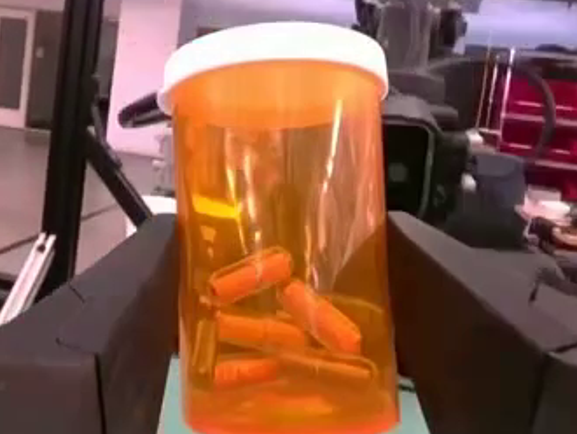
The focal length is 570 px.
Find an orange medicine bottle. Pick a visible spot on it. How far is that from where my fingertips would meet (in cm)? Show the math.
Where the fingertips would meet: at (277, 234), depth: about 10.9 cm
Orange medicine bottle: at (273, 93), depth: about 9.0 cm
Forward = object depth - fingertip depth = 9.0 - 10.9 = -1.9 cm
Right of the fingertips: about -0.2 cm
Down from the fingertips: about -2.6 cm
Straight-line distance = sqrt(forward^2 + right^2 + down^2) = sqrt((-1.9)^2 + (-0.2)^2 + (-2.6)^2) = 3.2 cm
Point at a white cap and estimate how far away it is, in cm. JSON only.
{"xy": [284, 39], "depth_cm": 9.2}
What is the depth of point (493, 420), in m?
0.07
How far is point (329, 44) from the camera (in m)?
0.09
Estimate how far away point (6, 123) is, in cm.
528.4
